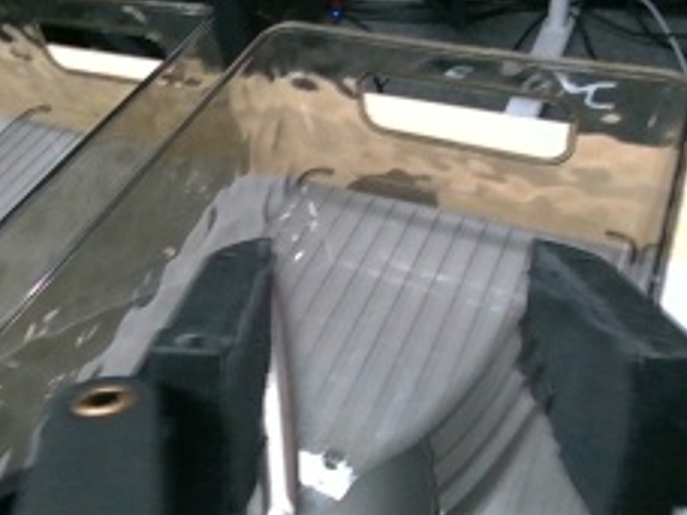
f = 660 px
The point at 97,263 lies at roughly 200 mm from the camera.
Straight-line distance, the point at 414,191 to the point at 510,329: 77 mm.
The distance from the camera to the point at 272,7 comes out to 1485 mm.
The z-distance from the camera to the point at 534,408 is 219 mm.
The point at 299,13 lies at roughly 1589 mm from the camera.
The range offset of the point at 414,191 beyond the point at 372,414 is 60 mm.
Taking depth into account, the point at 272,7 and the point at 534,408 are 1430 mm apart.
